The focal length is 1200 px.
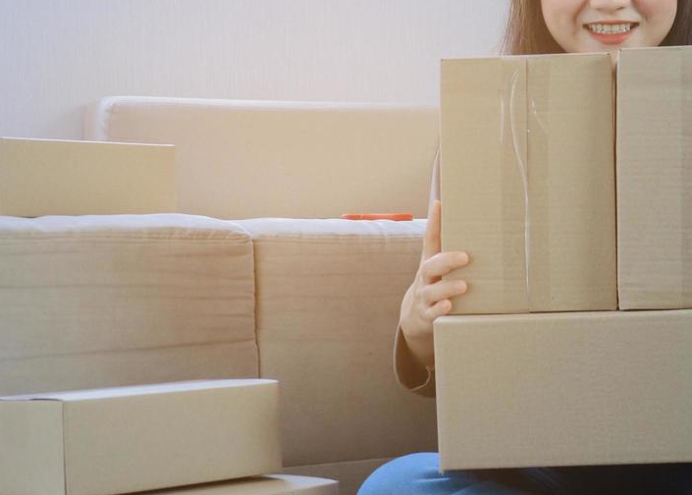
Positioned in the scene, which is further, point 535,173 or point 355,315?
point 355,315

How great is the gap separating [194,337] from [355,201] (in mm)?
890

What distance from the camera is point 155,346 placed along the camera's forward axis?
145 cm

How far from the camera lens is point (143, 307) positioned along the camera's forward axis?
4.75 feet

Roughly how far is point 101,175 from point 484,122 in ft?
2.64

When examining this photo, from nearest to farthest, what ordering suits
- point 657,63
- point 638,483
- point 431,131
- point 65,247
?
point 657,63
point 638,483
point 65,247
point 431,131

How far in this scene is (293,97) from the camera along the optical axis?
2596mm

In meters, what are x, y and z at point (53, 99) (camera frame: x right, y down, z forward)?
(-0.59, -0.30, 2.43)

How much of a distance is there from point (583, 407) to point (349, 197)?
1345mm

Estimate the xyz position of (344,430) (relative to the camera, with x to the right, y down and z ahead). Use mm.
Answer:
(-2, 227, 1514)

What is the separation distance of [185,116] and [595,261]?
1372mm

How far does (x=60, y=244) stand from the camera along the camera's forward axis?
4.64 feet

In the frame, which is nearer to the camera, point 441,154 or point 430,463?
point 441,154

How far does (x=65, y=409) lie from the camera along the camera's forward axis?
1.09 metres

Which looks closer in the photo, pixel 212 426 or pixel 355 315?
pixel 212 426

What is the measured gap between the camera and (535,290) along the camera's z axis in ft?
3.29

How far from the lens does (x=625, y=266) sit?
0.99m

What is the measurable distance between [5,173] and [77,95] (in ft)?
2.99

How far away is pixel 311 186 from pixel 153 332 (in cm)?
88

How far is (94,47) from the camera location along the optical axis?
2.46 metres

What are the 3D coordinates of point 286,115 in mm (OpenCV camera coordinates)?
(-114, -252, 2293)

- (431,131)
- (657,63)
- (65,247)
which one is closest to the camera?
(657,63)

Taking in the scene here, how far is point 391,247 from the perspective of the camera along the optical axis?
5.07ft
